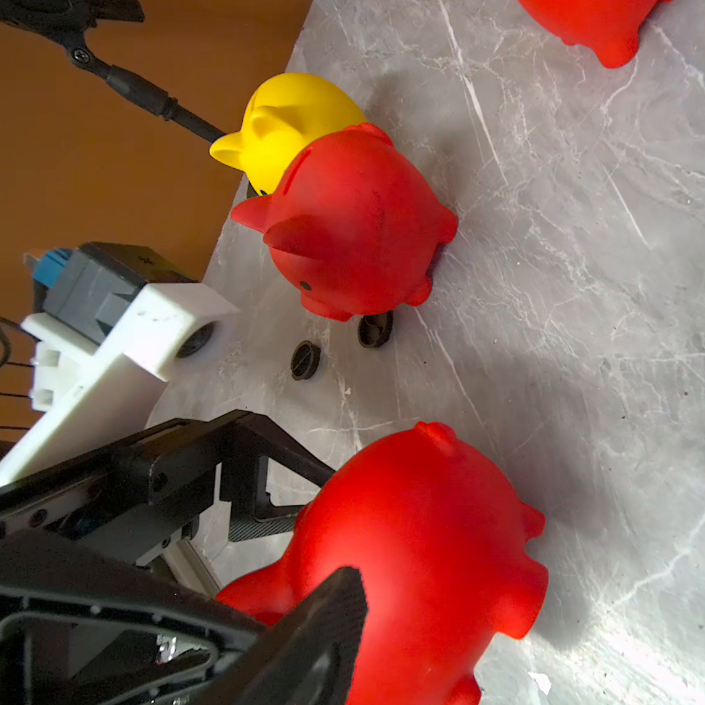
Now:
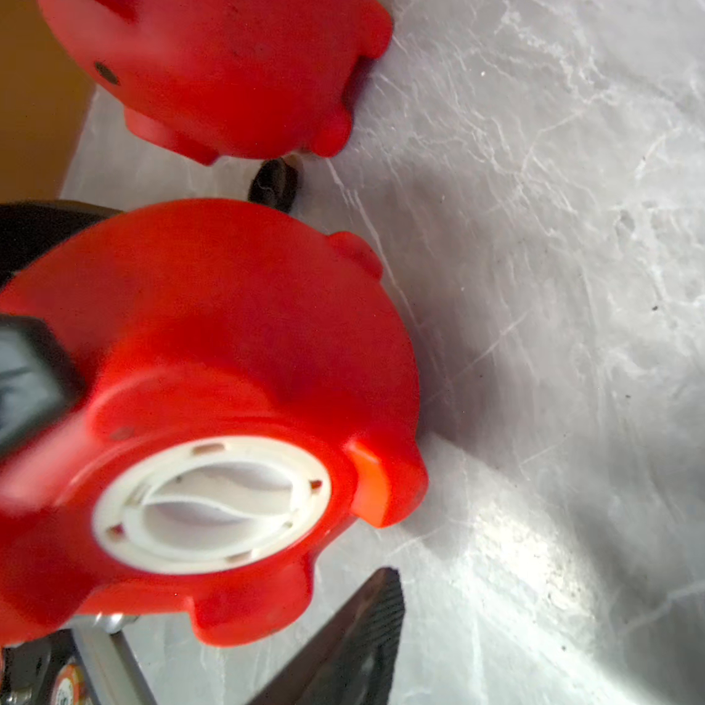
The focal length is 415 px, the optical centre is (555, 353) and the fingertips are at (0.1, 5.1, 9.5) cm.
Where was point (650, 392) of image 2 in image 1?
[622, 466]
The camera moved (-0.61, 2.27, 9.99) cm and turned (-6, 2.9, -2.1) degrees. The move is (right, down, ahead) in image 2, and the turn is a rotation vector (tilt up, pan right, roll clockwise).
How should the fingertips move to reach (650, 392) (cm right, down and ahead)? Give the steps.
In image 1: (622, 466)
Lens distortion: small
With the camera's turn undone = (622, 466) rotated by (6, -2.9, 2.1) degrees = (596, 422)
Disparity in x = 596 − 650 = -54 px
Pixels from centre = 596 − 555 = 41 px
Depth = (focal length × move right − pixels from centre × move ahead) / disparity = (415 × (-0.61) − 41 × 9.99) / (-54) = (-253.15 − 409.59) / (-54) = -662.74 / (-54) = 12.3 cm
Right of the camera = (x − centre x) × depth / focal length = (650 − 555) × 12.3 / 415 = 2.8 cm
Down from the camera = (y − centre y) × depth / focal length = (392 − 353) × 12.3 / 415 = 1.2 cm
Offset = (right, down, depth) − fingertips = (2.8, 1.2, 12.3) − (0.1, 5.1, 9.5) = (2.7, -3.9, 2.8) cm
Between the fingers? no
